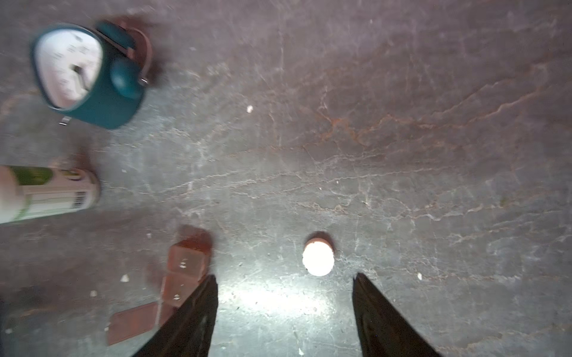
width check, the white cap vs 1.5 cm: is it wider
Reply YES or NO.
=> YES.
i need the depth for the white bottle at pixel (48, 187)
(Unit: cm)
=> 20.0 cm.
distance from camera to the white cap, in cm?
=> 19.7 cm.
